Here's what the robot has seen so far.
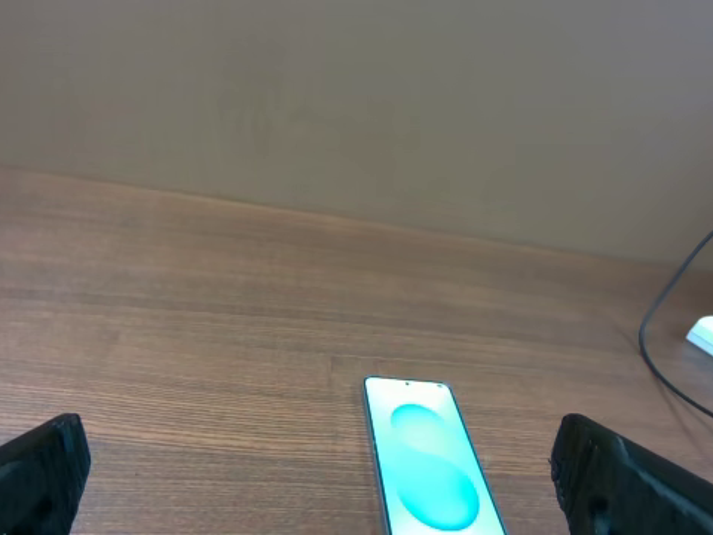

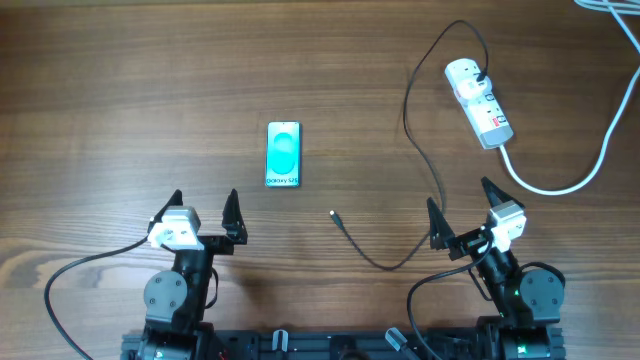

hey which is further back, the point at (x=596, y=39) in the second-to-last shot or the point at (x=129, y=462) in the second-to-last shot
The point at (x=596, y=39) in the second-to-last shot is further away.

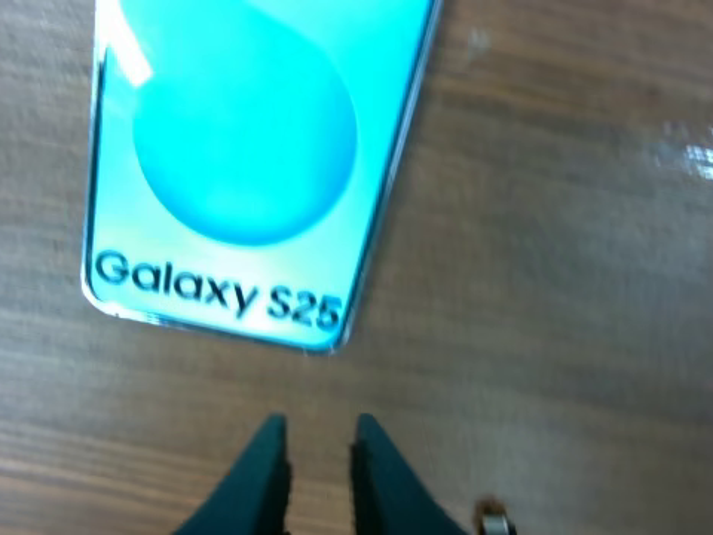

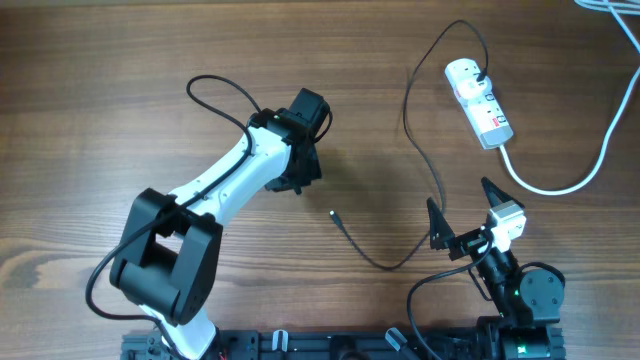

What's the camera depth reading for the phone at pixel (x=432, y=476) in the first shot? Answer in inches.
I'd say 11.7 in.

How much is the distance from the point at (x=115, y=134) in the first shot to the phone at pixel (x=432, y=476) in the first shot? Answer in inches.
Just about 19.6 in.

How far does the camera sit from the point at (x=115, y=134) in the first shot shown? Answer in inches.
The depth is 21.4 in.

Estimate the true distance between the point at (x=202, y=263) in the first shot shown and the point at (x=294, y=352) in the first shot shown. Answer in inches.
I get 5.8 in.

